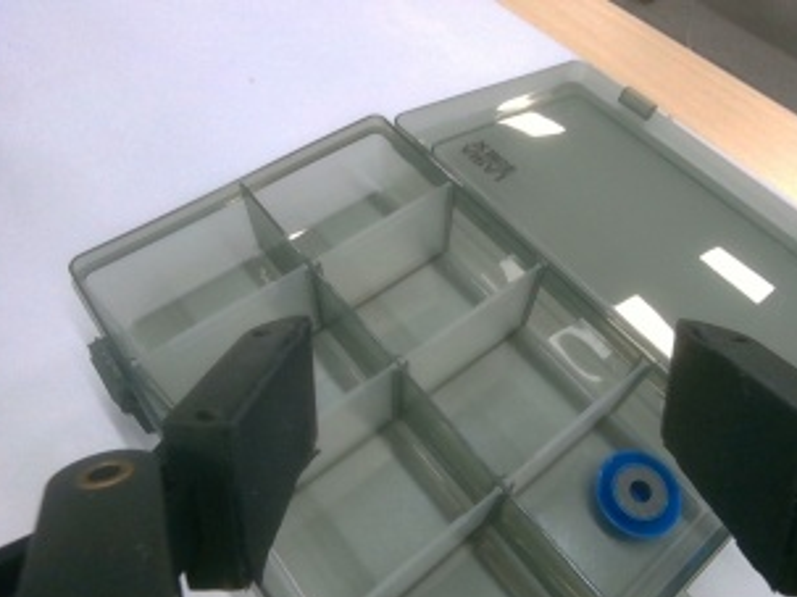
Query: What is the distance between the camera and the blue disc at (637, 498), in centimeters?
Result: Roughly 19.5 centimeters from the viewpoint.
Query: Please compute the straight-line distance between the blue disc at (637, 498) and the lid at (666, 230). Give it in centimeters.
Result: About 12.6 centimeters apart.
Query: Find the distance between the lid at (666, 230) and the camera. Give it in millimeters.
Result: Maybe 260 millimeters.
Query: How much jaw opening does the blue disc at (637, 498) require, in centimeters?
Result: Probably around 2.9 centimeters.
